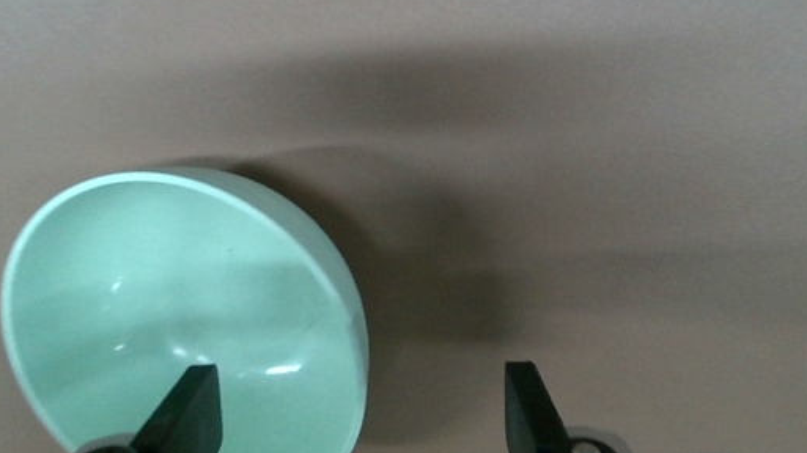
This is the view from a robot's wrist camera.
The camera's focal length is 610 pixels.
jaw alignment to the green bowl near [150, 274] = Left by 9cm, then up by 0cm.
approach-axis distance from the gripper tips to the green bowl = 9cm.
